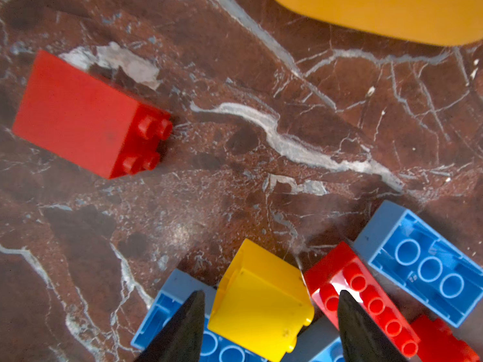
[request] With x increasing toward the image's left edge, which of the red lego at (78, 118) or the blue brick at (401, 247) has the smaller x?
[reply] The blue brick
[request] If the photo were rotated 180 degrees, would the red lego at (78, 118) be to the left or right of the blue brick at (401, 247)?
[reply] Right
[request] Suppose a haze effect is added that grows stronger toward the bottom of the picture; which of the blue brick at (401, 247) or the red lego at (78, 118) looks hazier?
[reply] The blue brick
